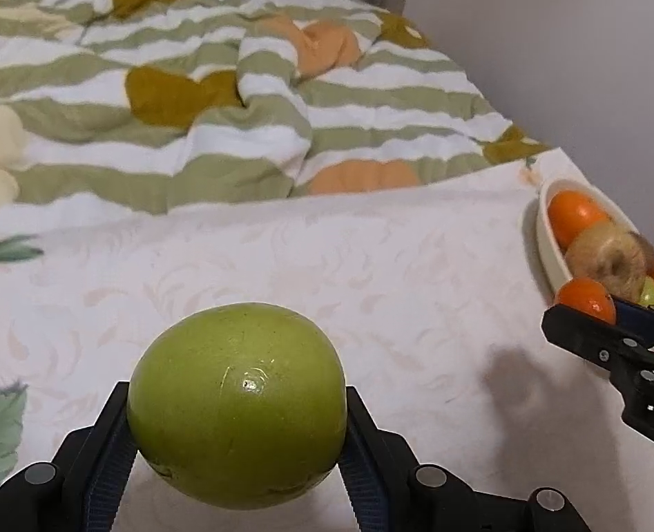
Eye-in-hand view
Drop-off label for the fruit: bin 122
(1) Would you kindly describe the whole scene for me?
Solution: A black gripper holds a round green fruit above a pale patterned cloth. To the right, a white bowl holds several fruits, with part of another black gripper next to it. Patterned fabric with green and white stripes lies in the background.
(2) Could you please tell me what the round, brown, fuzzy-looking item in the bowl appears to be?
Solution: A kiwi fruit
(3) For point (587, 417) and the green apple near (237, 405), whose distance to the camera is larger?
Solution: Point (587, 417) is further.
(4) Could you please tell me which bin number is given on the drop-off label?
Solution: Bin 122
(5) is point (413, 403) closer than 300 millimeters to the camera
Solution: Yes
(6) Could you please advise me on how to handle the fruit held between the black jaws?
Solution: Keep a gentle, even grip on both sides so it neither bruises nor slips.
